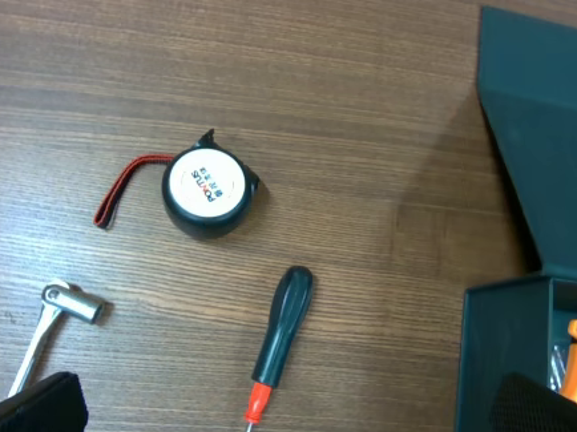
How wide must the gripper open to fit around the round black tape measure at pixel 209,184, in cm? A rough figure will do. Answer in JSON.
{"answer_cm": 5}
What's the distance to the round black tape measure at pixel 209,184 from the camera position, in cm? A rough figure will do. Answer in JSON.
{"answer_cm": 26}
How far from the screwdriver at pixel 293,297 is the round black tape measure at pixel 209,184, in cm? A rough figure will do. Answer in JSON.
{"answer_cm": 9}
